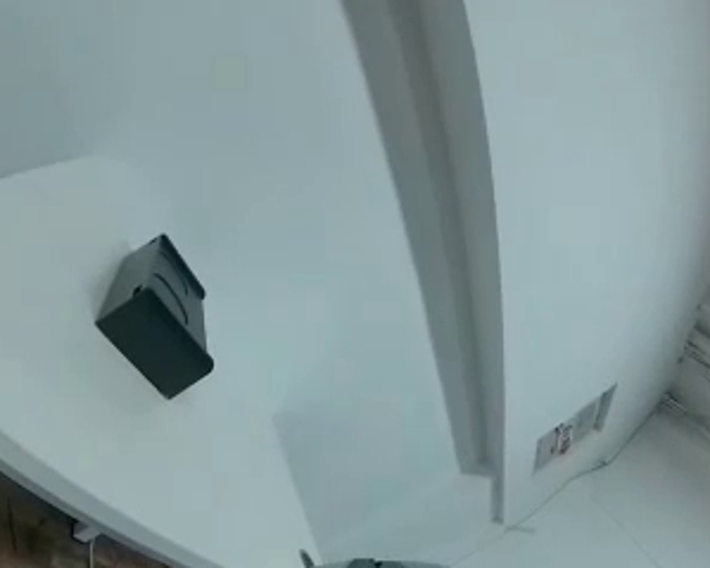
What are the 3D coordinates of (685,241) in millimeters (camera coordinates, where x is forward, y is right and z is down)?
(1178, 1304, -263)

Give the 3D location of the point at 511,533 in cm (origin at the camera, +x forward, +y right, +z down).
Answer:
(165.8, 95.3, 142.7)

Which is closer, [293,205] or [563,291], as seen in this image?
[293,205]

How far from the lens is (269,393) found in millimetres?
893

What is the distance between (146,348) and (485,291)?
0.792 m

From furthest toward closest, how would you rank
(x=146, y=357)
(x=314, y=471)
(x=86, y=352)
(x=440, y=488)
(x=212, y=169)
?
1. (x=440, y=488)
2. (x=314, y=471)
3. (x=212, y=169)
4. (x=146, y=357)
5. (x=86, y=352)

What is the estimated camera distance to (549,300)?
0.954m

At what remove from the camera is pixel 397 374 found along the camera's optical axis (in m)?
1.039

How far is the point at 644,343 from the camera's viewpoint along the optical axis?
1356 millimetres

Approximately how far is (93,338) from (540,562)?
2.309 meters

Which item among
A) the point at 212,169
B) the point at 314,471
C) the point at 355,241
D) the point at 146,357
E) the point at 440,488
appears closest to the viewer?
the point at 146,357

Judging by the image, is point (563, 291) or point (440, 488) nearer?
point (563, 291)

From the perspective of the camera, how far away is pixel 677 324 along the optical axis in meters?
1.458

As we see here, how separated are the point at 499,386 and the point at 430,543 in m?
1.286

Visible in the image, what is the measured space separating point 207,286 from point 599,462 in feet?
7.837

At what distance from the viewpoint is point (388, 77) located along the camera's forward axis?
73.8 centimetres

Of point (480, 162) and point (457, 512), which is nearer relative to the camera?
point (480, 162)

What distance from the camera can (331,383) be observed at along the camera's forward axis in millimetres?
962

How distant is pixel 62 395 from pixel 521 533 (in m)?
2.309

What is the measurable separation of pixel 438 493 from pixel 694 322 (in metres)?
1.729

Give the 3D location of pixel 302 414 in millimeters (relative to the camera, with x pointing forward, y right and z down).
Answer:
(960, -152, 363)

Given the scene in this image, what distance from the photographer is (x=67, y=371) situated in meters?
0.272

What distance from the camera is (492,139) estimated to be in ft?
2.292
